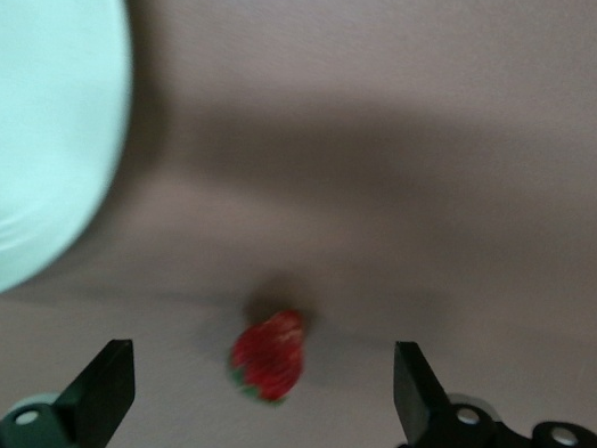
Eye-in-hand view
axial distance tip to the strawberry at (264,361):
0.4in
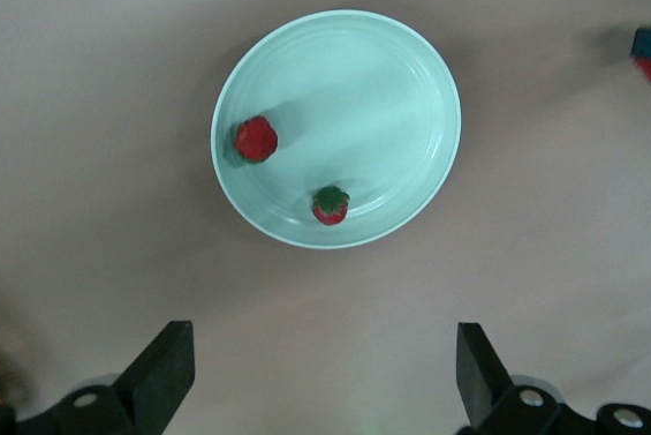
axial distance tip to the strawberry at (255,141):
6.7in
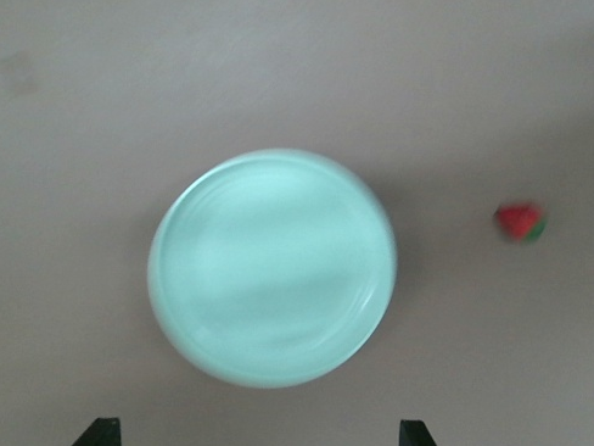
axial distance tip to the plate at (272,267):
9.7in
